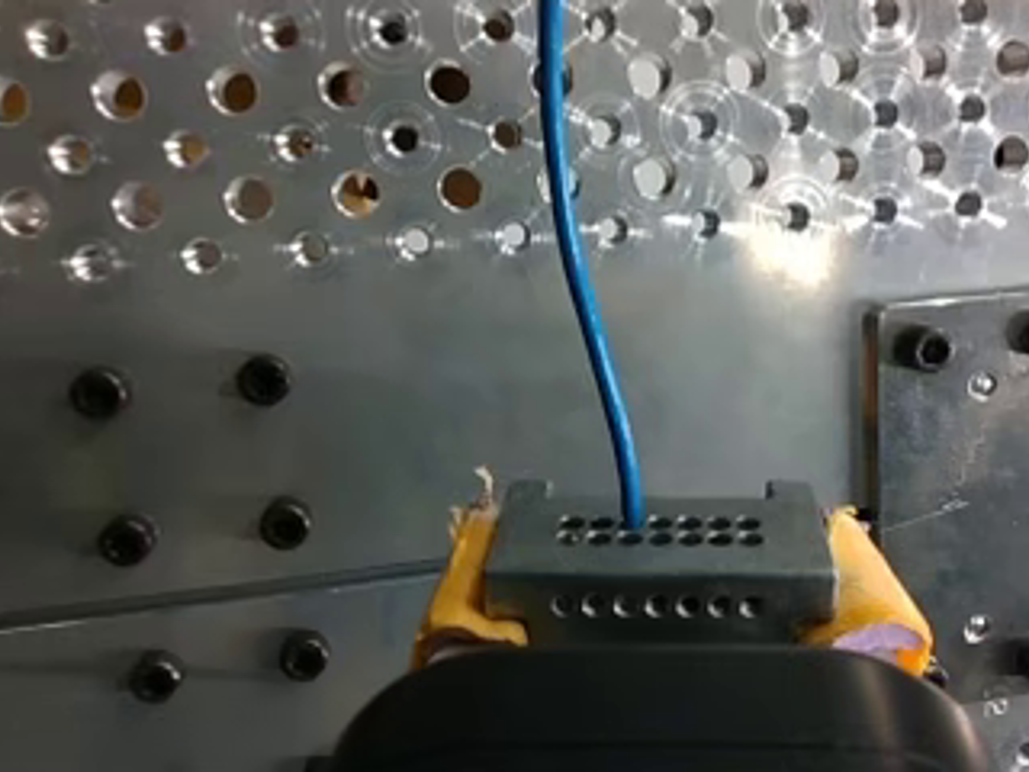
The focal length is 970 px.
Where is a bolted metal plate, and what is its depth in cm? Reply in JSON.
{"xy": [972, 397], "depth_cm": 22.0}
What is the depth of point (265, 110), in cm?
18.4
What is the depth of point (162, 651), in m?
0.203
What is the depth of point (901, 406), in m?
0.218
